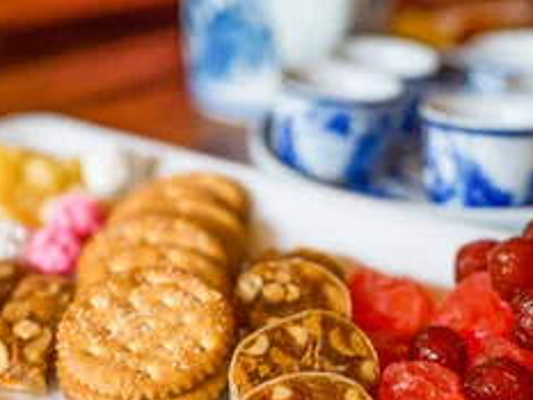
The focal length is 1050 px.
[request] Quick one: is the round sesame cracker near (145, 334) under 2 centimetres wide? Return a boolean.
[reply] false
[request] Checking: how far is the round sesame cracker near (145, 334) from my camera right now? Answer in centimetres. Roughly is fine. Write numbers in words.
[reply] thirty-two centimetres
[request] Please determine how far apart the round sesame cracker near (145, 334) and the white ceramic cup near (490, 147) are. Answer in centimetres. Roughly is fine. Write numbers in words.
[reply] fifteen centimetres
